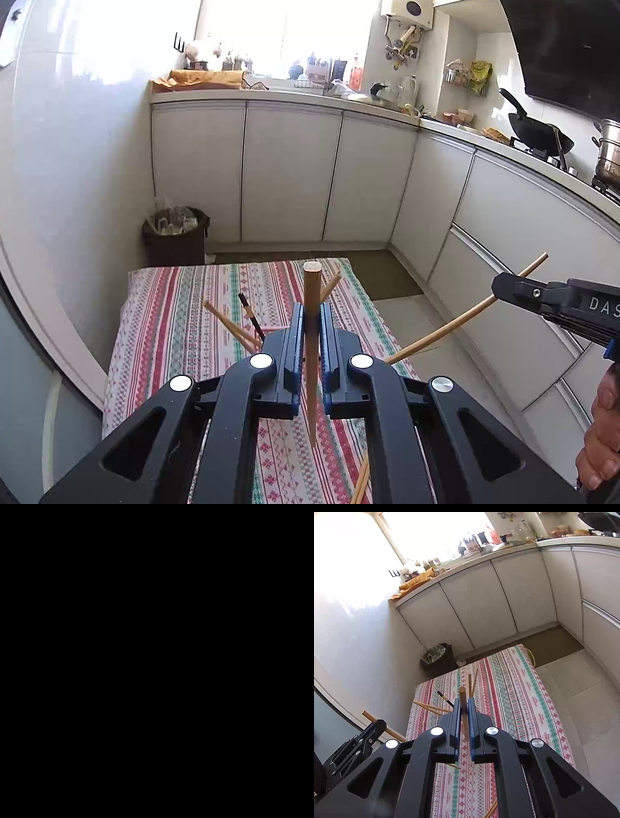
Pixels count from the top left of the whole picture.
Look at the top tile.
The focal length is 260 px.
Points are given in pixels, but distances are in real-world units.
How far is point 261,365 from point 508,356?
948 mm

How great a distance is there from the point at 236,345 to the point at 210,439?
0.465 meters

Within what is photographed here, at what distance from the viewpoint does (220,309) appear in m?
0.540

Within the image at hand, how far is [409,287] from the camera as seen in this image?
3.969 ft

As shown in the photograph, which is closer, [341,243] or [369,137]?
[369,137]

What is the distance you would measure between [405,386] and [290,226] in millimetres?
1167

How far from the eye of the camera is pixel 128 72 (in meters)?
0.500

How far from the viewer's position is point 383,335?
1.783 feet

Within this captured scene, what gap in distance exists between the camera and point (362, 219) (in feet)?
4.239

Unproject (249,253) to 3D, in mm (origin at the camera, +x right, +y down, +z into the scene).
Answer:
(-295, 3, 1253)

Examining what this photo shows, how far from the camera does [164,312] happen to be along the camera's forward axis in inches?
19.44

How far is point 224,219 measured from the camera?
3.679 feet

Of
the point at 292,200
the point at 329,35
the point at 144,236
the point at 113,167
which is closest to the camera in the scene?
the point at 113,167

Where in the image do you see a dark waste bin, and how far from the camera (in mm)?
[176, 240], 825 mm

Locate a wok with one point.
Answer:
(535, 133)

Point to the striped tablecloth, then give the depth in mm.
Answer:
(178, 333), 461 mm

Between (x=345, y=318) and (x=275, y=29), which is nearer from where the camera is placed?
(x=345, y=318)

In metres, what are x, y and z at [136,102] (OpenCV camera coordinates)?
(-0.598, -0.505, 0.627)

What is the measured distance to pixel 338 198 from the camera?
1.194 meters

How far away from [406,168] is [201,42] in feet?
4.590

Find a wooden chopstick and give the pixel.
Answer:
(311, 351)
